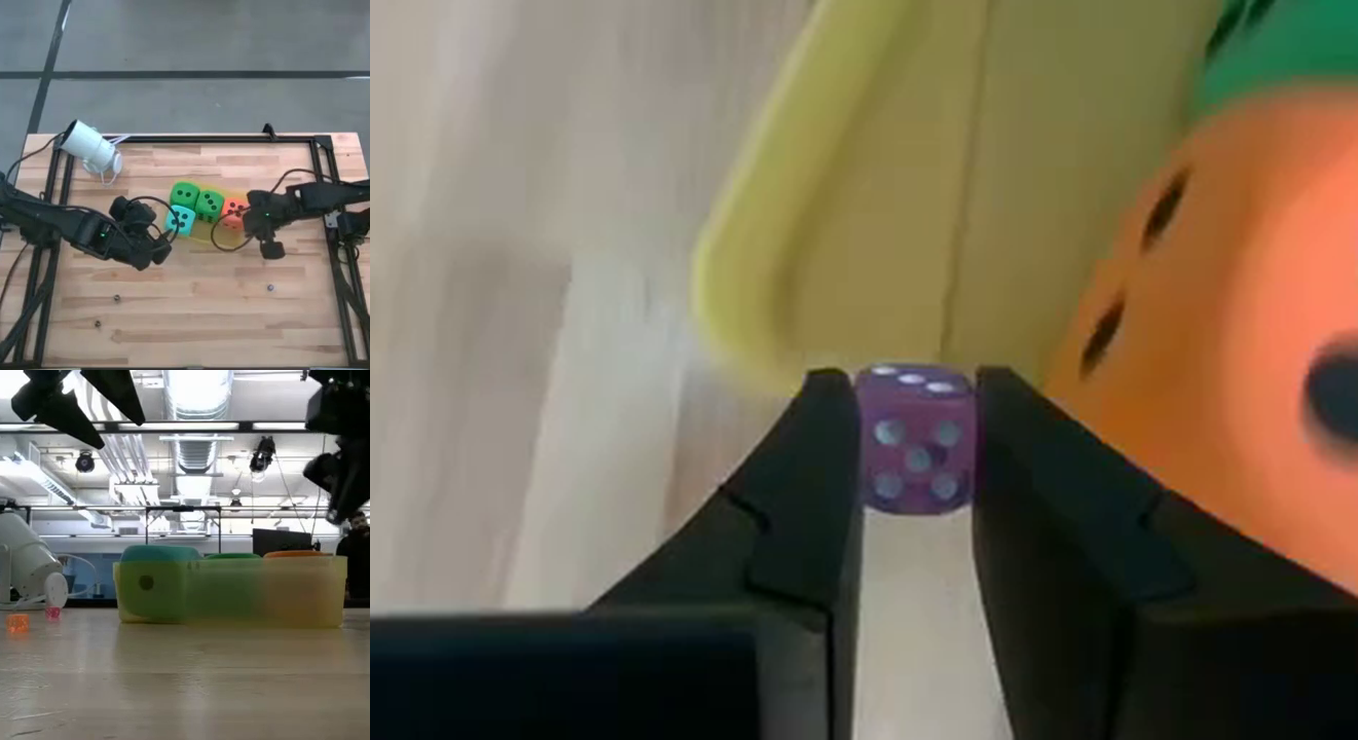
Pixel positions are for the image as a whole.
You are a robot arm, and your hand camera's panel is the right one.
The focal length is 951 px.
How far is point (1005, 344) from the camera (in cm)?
22.0
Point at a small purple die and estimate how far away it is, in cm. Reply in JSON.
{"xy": [912, 444], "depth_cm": 10.4}
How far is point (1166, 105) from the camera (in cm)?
23.0
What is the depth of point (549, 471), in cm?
21.3
